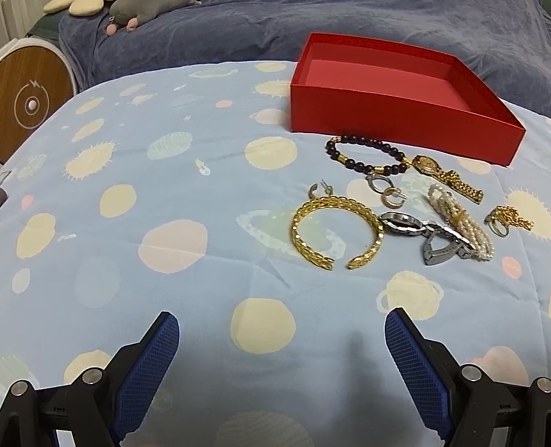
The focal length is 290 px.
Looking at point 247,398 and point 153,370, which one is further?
point 247,398

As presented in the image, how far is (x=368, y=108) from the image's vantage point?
237 millimetres

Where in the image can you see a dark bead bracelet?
(365,155)

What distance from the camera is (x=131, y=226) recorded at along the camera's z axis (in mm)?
200

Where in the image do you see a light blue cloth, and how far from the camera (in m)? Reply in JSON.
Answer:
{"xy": [170, 185], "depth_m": 0.228}

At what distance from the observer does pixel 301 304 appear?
156 mm

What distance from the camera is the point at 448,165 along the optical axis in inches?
9.27

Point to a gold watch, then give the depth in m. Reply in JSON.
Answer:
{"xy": [448, 178], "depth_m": 0.217}

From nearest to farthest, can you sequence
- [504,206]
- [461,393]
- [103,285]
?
[461,393], [103,285], [504,206]

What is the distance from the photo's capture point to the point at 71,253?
0.185 m

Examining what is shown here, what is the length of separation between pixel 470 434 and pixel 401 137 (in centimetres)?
25.7

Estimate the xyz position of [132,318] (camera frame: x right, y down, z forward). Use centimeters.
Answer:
(-8.5, 5.5, 15.2)

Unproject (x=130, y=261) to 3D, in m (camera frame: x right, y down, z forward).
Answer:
(-0.098, 0.025, 0.179)

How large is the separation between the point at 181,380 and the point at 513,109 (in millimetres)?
564

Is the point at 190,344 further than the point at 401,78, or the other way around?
the point at 401,78

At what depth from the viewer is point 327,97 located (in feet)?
0.779

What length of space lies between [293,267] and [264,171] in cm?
9.3

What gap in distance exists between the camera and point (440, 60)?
0.364 meters

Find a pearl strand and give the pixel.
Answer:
(462,220)

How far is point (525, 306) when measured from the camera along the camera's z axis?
140 mm

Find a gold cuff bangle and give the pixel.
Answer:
(337, 232)

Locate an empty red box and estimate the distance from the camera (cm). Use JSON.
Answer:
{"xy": [401, 110], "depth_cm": 23.0}

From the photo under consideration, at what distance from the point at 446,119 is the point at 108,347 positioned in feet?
1.036
